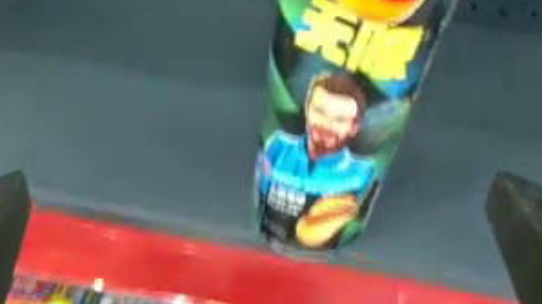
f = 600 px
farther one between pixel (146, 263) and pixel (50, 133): pixel (50, 133)
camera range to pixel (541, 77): 49.3 cm
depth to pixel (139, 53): 45.6 cm
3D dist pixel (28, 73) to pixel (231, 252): 21.2 cm
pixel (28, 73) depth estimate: 42.0 cm
